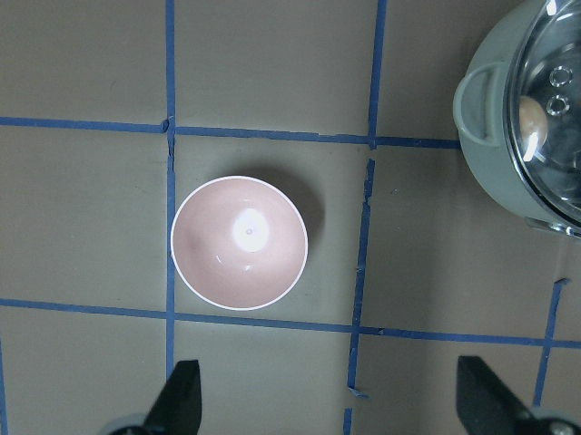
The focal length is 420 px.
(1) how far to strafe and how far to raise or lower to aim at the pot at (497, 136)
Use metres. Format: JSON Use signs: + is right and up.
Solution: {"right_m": 0.16, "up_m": 0.11}
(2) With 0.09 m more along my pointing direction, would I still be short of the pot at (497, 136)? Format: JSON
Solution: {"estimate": true}
